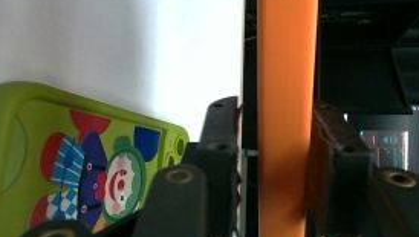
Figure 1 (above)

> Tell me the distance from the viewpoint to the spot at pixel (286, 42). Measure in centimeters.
7.2
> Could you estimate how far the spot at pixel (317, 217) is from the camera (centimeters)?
8.1
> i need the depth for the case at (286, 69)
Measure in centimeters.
7.4
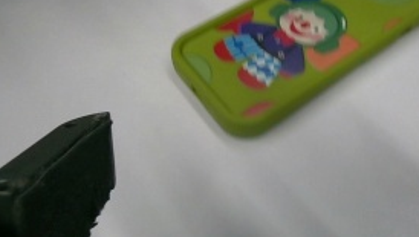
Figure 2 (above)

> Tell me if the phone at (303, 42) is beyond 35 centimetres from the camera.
No.
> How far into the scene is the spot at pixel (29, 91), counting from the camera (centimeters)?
20.3
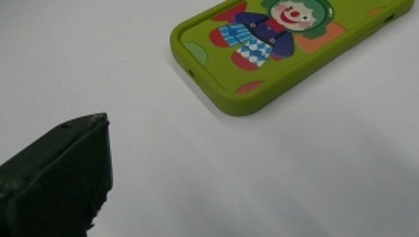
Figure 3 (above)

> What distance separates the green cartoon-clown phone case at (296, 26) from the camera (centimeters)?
18.9
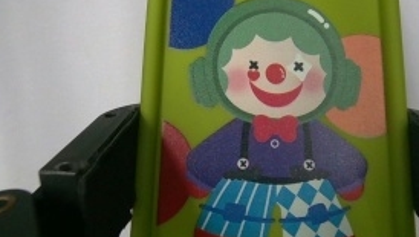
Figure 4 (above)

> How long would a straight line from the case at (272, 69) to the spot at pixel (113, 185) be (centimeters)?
4.5
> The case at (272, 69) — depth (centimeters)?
8.1
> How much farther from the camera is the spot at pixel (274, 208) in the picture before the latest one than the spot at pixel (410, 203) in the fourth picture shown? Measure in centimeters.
6.9
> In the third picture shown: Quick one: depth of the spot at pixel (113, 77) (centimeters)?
20.4
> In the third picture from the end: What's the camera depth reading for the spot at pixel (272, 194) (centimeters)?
14.5
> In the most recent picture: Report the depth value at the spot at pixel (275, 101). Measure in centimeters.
8.0
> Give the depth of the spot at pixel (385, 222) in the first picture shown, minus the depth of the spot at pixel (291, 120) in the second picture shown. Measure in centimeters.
-10.1
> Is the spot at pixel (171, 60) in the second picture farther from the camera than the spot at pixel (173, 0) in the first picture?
No.
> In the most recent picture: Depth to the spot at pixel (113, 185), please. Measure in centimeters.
7.1
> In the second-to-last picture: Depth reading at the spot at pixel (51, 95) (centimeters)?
20.4
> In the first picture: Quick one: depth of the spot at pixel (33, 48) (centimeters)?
13.3
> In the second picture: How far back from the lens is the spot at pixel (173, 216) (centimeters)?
14.8
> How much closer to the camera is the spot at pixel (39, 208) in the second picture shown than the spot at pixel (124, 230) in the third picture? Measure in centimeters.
8.6
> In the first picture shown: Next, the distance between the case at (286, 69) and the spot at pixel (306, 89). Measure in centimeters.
0.7
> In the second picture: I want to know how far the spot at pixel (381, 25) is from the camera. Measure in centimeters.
17.3
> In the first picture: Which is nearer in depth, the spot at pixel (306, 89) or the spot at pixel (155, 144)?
spot at pixel (306, 89)
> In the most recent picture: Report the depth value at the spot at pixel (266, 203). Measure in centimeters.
7.6
